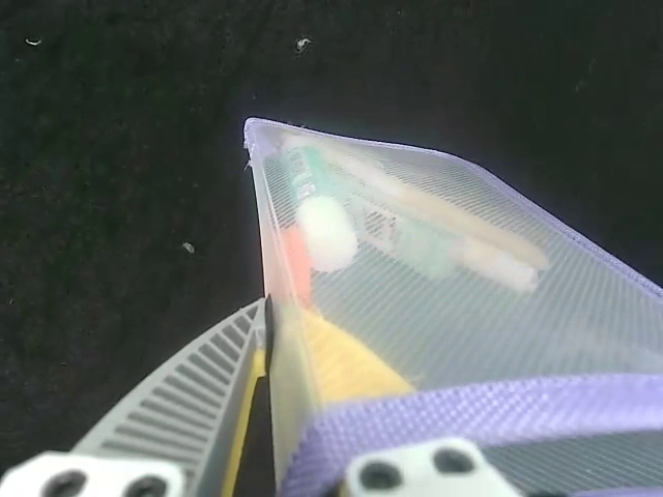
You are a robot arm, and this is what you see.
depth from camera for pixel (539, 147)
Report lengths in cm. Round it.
Approx. 28 centimetres
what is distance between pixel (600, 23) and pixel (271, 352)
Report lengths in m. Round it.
Approx. 0.29 metres
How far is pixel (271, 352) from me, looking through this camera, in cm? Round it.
Approx. 12 centimetres
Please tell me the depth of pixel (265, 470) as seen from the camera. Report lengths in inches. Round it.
Approx. 11 inches
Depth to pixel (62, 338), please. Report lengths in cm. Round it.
Approx. 25 centimetres
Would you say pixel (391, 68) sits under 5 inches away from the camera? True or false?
False
